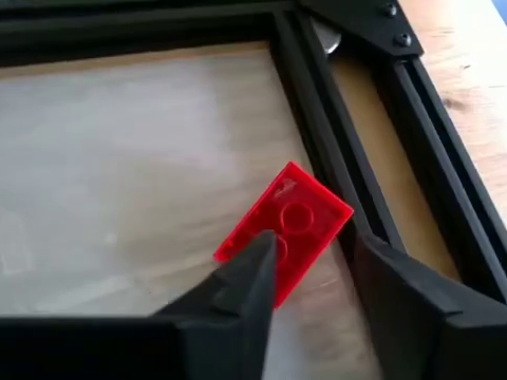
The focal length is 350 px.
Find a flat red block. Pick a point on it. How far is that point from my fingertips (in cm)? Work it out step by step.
Where the fingertips would meet: pixel (317, 247), depth ≈ 10.9 cm
Flat red block: pixel (284, 228), depth ≈ 13.0 cm
Ahead = object depth - fingertip depth = 13.0 - 10.9 = 2.1 cm
Right of the fingertips ≈ -1.0 cm
Down from the fingertips ≈ -0.3 cm
Distance = sqrt(ahead^2 + right^2 + down^2) = sqrt(2.1^2 + (-1.0)^2 + (-0.3)^2) = 2.3 cm
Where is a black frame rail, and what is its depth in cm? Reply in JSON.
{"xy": [339, 136], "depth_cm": 17.4}
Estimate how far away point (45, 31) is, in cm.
15.6
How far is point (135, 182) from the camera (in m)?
0.154
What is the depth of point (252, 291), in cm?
6.7
